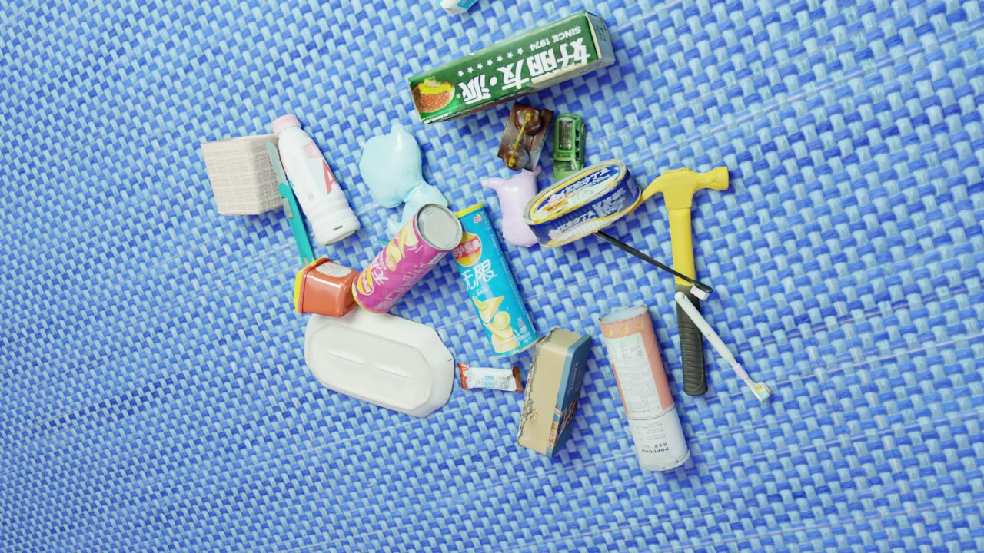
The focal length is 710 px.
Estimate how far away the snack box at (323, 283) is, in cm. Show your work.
Opposite edges: (296, 274), (358, 274)
Physical span across the line of sight ≈ 9.4 cm
Span in pixels = 358 - 296 = 62 px
Depth = focal length · physical span / span in pixels = 710 · 9.4 / 62 = 107.6 cm
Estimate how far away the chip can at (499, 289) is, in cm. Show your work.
Opposite edges: (460, 210), (519, 352)
Physical span across the line of sight ≈ 21.5 cm
Span in pixels = √((519 - 460)² + (352 - 210)²) = 154 px
Depth = focal length · physical span / span in pixels = 710 · 21.5 / 154 = 99.1 cm
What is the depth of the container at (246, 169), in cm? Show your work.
Opposite edges: (241, 137), (241, 215)
Physical span across the line of sight ≈ 11.8 cm
Span in pixels = 215 - 137 = 78 px
Depth = focal length · physical span / span in pixels = 710 · 11.8 / 78 = 107.4 cm
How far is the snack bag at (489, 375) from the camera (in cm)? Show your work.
Opposite edges: (459, 376), (521, 379)
Physical span across the line of sight ≈ 9.2 cm
Span in pixels = √((521 - 459)² + (379 - 376)²) = 62 px
Depth = focal length · physical span / span in pixels = 710 · 9.2 / 62 = 105.4 cm
